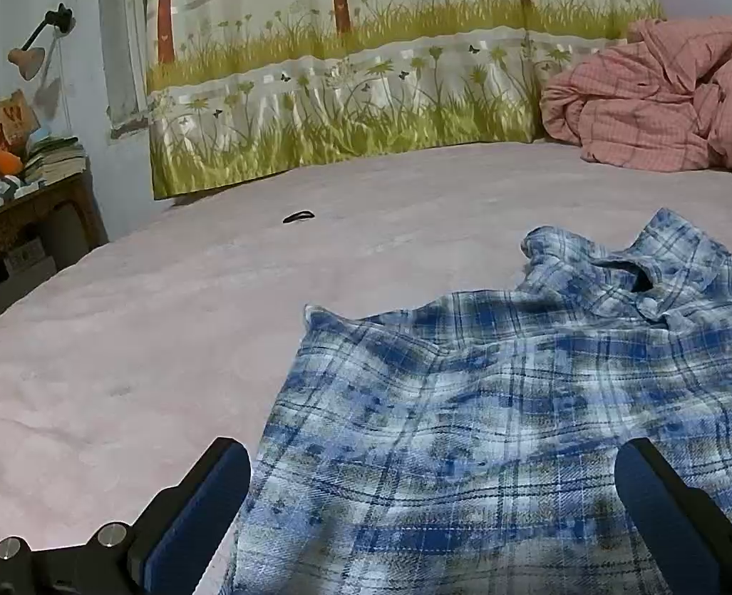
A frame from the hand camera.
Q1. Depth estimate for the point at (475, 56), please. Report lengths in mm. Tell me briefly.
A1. The camera depth at the point at (475, 56) is 999 mm.

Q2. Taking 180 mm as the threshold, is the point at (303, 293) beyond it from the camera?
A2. Yep.

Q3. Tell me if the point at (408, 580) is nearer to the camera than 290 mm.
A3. Yep.

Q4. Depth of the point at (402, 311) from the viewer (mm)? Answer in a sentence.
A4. In camera coordinates, the point at (402, 311) has a depth of 344 mm.

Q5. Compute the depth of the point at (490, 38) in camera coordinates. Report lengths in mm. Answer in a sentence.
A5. The range from the camera to the point at (490, 38) is 963 mm.

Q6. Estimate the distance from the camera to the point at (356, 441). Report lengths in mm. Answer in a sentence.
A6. Looking through the camera, the point at (356, 441) is about 206 mm away.

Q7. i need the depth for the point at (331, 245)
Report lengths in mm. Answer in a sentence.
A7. The z-distance from the camera to the point at (331, 245) is 558 mm.

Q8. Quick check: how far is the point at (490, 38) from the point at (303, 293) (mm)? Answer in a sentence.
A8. The point at (490, 38) and the point at (303, 293) are 931 mm apart.

